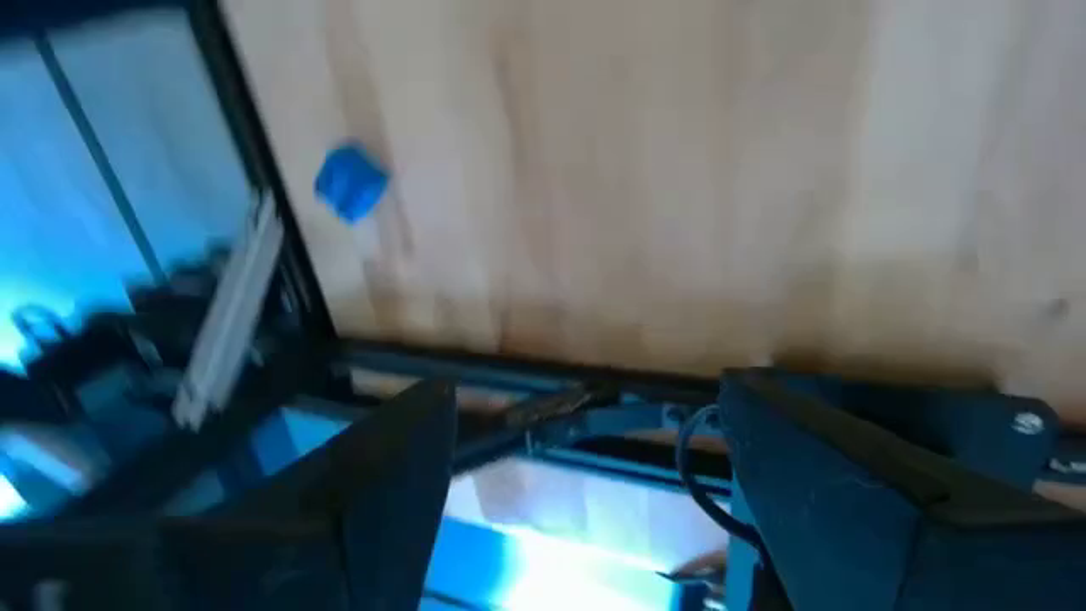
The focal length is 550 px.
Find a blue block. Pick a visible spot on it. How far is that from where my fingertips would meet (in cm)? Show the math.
Where the fingertips would meet: at (592, 397), depth: about 10.9 cm
Blue block: at (352, 179), depth: about 32.0 cm
Forward = object depth - fingertip depth = 32.0 - 10.9 = 21.1 cm
Right of the fingertips: about -12.0 cm
Down from the fingertips: about -9.1 cm
Straight-line distance = sqrt(forward^2 + right^2 + down^2) = sqrt(21.1^2 + (-12.0)^2 + (-9.1)^2) = 25.9 cm
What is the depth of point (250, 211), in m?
0.363
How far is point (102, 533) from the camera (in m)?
0.034
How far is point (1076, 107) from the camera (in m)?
0.196
